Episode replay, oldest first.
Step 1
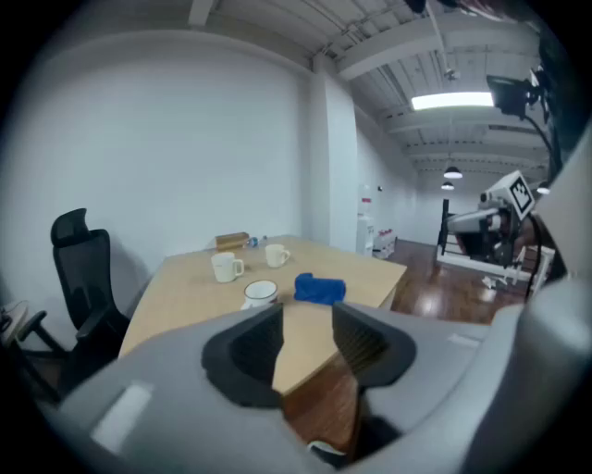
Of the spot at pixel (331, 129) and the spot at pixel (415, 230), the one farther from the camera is the spot at pixel (415, 230).
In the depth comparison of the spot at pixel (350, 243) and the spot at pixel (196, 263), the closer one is the spot at pixel (196, 263).
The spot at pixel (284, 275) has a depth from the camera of 50.0 cm.
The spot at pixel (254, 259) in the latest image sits 64.8 cm from the camera.
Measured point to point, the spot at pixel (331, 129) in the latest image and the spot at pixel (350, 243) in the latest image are 122.0 cm apart.
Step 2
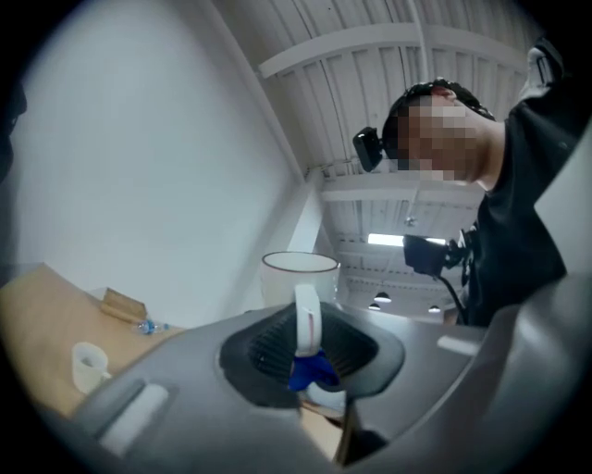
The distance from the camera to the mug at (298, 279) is 10.9 cm.
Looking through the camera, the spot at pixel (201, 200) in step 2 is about 76.9 cm away.
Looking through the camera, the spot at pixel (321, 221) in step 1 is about 134.9 cm away.
